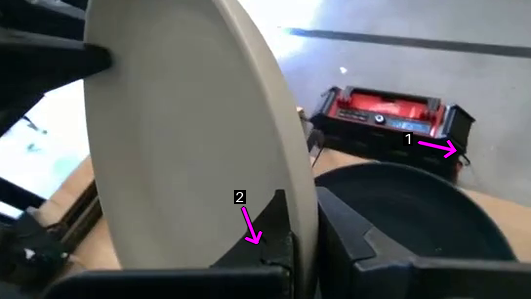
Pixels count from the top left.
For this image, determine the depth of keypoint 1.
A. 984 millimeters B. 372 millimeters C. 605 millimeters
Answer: A.
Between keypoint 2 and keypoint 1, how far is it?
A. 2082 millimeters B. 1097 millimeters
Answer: B.
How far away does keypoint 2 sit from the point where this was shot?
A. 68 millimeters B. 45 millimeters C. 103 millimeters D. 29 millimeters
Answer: A.
